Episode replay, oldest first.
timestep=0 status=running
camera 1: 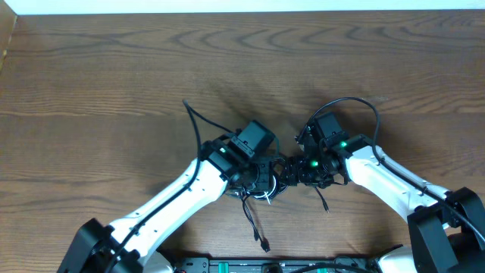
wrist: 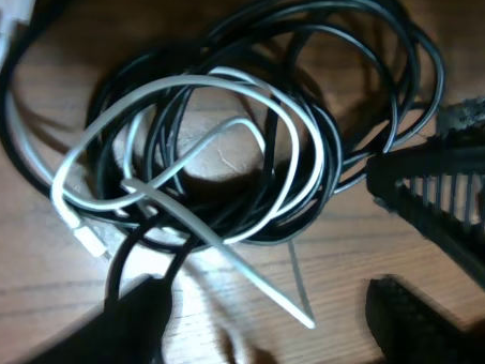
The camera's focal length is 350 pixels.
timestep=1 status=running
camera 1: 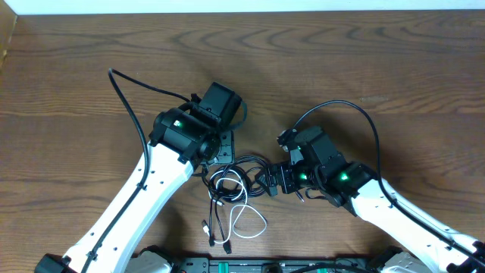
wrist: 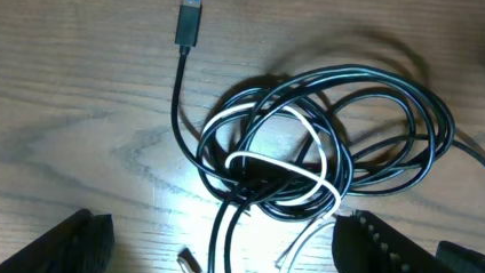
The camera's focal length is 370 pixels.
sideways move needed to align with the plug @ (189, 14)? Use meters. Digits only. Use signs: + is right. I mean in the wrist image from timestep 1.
-0.024

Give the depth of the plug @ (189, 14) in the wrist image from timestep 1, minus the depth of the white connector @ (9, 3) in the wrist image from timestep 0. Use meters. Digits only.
0.139

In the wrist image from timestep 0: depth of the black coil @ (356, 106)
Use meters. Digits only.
0.179

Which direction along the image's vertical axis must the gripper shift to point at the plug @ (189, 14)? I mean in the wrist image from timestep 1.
up

